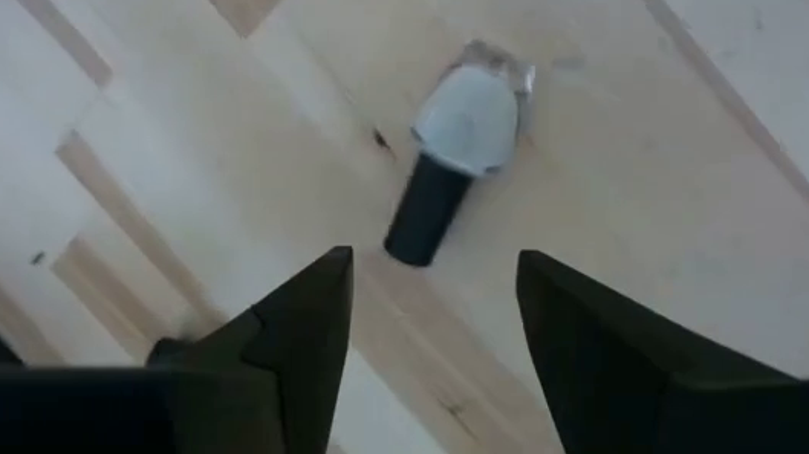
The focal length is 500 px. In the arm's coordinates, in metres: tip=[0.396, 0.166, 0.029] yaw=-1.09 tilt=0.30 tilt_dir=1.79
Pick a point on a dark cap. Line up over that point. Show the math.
Dark cap: pixel (428, 211)
Spot straight below the gripper: (456, 225)
Gap right in the picture ≈ -0.008 m
Gap up in the picture ≈ 0.004 m
Picture right, in the arm's axes = (cos(yaw), sin(yaw)) = (cos(-1.09), sin(-1.09)) = (0.462, -0.887)
Picture up, in the arm's axes = (-sin(yaw), cos(yaw)) = (0.887, 0.462)
Move = gap right * picture right + gap up * picture up = -0.008 * (0.462, -0.887) + 0.004 * (0.887, 0.462) = (0.000, 0.009) m
New position = tip + move = (0.396, 0.166) + (0.000, 0.009) = (0.396, 0.175) m
Length of the move = sqrt(0.000^2 + 0.009^2) = 0.009 m
Lined up before moving (within 0.02 m)? 0.009 < 0.02, so yes
